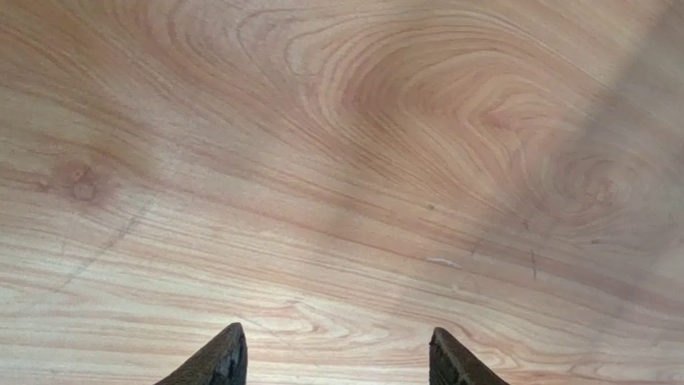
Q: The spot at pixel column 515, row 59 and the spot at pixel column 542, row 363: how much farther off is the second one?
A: 11.8 cm
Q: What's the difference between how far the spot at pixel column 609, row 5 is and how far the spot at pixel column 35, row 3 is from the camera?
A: 7.5 cm
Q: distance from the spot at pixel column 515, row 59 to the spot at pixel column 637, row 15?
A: 4.9 cm
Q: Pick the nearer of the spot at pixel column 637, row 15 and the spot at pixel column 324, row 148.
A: the spot at pixel column 324, row 148
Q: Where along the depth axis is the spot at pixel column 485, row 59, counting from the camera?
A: 19.8 cm
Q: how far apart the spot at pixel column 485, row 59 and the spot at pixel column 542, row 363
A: 18.6 cm
